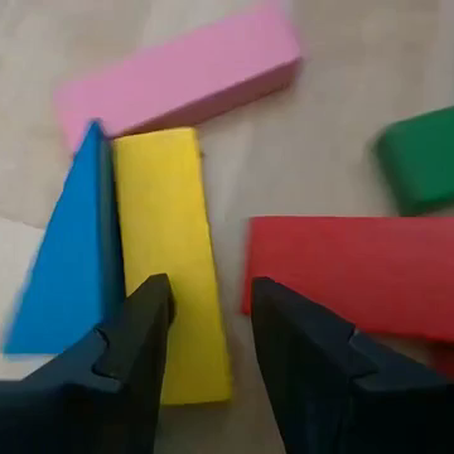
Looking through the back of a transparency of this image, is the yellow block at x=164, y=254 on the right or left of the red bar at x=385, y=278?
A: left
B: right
B: right
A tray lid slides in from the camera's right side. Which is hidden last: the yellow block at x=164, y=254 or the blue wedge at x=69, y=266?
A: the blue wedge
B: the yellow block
A: the blue wedge
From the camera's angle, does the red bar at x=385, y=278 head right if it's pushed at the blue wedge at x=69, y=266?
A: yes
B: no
B: no
